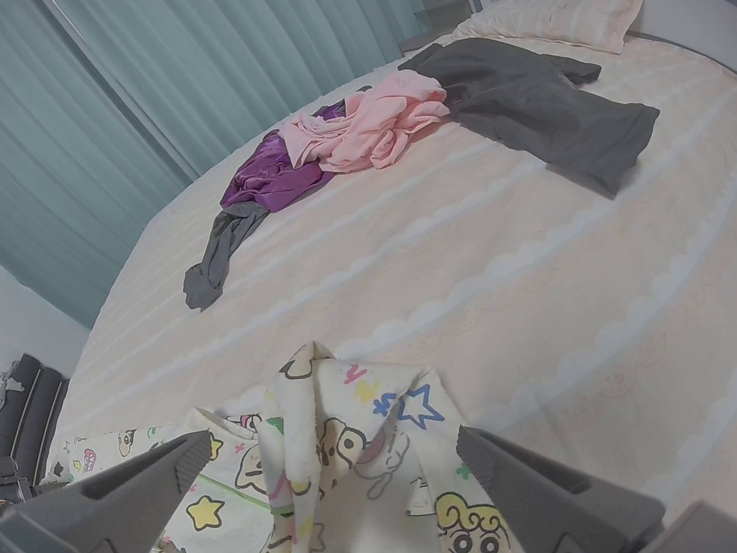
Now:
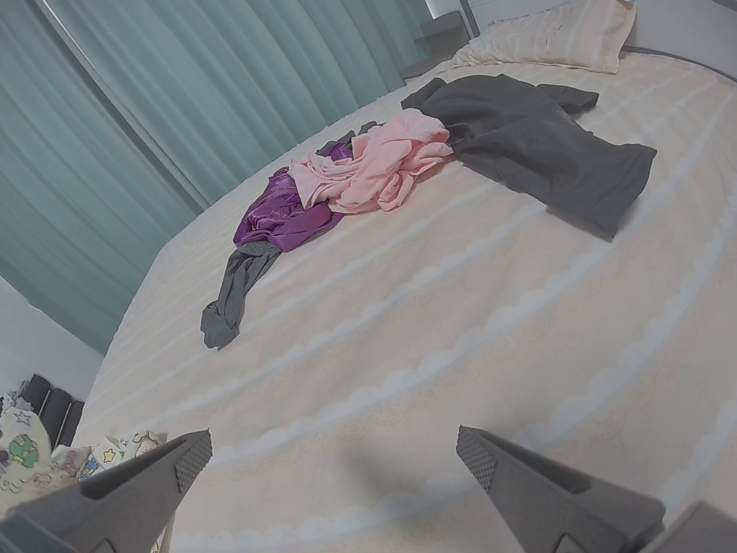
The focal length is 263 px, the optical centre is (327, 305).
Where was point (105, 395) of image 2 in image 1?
[90, 367]
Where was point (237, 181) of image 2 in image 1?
[228, 151]
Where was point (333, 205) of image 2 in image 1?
[324, 164]
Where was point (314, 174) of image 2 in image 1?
[305, 133]
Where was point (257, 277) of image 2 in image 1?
[243, 237]
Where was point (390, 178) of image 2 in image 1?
[384, 135]
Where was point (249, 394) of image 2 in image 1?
[230, 353]
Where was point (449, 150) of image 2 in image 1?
[445, 110]
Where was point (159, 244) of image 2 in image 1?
[148, 217]
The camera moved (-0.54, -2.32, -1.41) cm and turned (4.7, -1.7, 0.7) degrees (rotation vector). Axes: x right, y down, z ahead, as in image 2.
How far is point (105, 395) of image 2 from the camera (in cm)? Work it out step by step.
Match in image 1: (90, 367)
Lens distortion: too large to triangulate
Estimated depth ≈ 47.2 cm
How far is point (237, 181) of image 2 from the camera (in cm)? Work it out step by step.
Match in image 1: (228, 151)
Lens distortion: too large to triangulate
Estimated depth ≈ 136.8 cm
